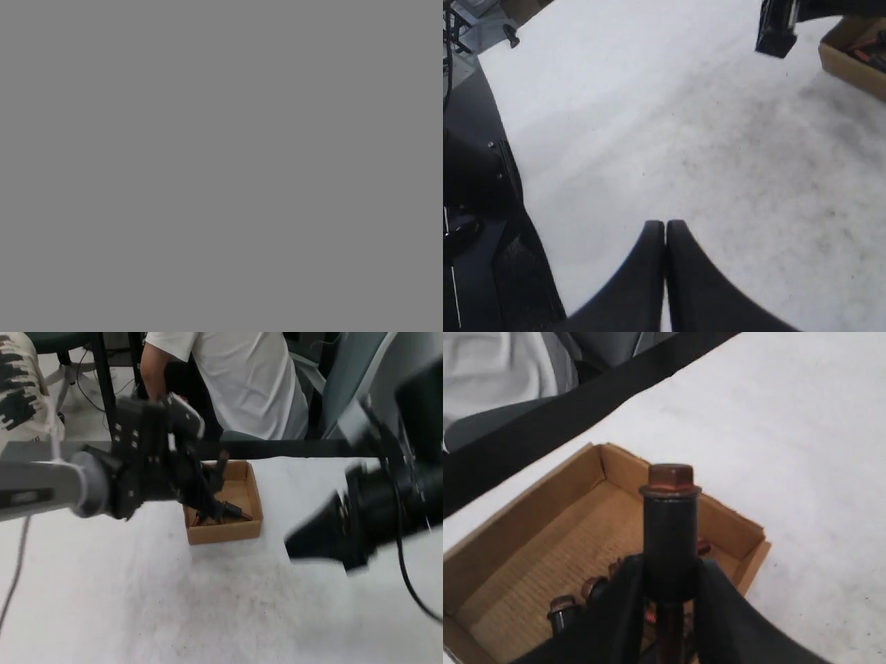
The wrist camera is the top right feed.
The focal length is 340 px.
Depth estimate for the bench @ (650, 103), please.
44.5 cm

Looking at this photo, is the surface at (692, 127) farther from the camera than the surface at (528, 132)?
nope

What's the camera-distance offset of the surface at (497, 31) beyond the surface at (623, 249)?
196.1 cm

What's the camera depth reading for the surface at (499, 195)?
47.6 cm

